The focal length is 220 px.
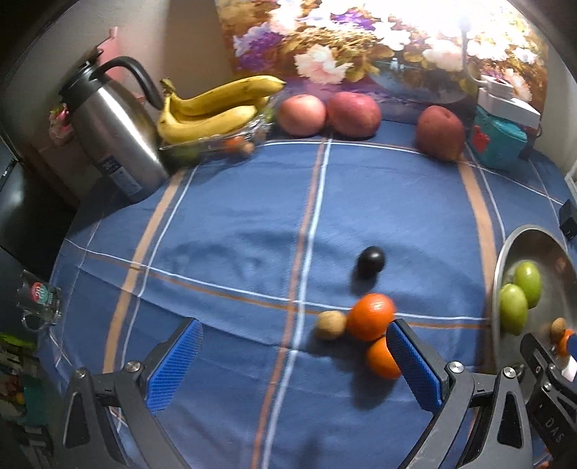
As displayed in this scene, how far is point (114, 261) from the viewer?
258mm

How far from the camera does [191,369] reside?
177 millimetres

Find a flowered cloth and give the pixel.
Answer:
(361, 43)

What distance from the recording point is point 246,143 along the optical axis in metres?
0.273

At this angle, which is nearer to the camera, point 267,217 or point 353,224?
point 353,224

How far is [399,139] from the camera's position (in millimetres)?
263

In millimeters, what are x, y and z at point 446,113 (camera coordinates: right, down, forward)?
(202, -184, 193)

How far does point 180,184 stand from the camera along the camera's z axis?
0.972ft

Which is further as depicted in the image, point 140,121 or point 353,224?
point 140,121

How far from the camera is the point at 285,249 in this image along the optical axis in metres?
0.216

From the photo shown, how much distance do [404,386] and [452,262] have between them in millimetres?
124

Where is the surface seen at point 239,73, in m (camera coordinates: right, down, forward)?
(-0.087, -0.300, 0.269)

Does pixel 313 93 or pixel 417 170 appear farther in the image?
pixel 313 93

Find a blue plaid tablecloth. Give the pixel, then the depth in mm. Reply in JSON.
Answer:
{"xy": [234, 224], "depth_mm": 240}

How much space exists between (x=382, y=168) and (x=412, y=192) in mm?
49

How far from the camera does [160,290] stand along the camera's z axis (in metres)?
0.220

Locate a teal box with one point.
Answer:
[500,141]

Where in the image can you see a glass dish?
(216,143)

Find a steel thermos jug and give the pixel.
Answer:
(112, 134)

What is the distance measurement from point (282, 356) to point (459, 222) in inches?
8.95

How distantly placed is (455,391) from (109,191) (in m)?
0.594

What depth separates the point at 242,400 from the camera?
15.9cm

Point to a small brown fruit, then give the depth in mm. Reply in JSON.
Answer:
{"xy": [330, 325], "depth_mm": 159}
